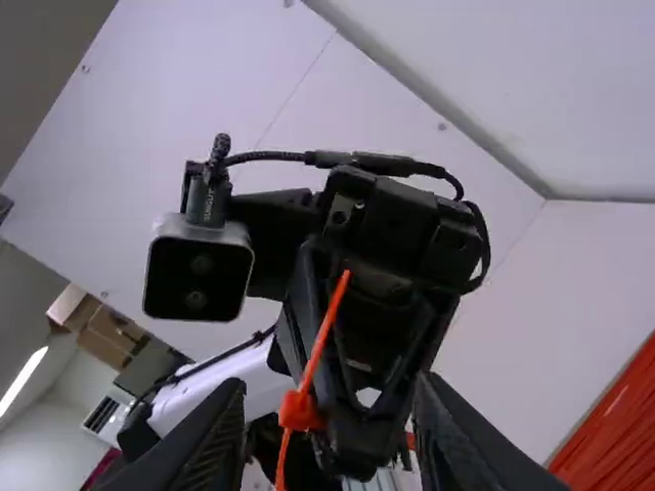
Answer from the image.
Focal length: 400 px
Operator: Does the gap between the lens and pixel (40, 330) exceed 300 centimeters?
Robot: yes
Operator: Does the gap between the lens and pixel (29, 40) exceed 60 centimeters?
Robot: yes
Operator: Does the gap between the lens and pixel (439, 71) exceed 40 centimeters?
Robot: yes
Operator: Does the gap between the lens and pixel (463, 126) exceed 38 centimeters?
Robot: yes
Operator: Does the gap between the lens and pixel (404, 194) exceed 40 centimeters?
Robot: no
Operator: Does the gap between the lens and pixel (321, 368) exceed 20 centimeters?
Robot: no
